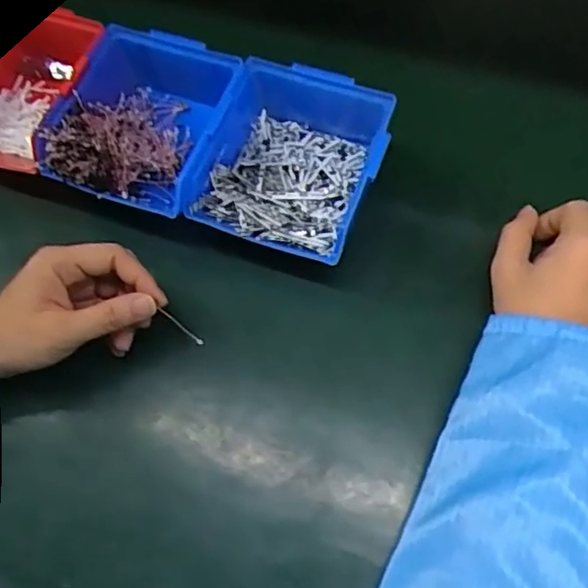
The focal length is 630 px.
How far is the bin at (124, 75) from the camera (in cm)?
54.0
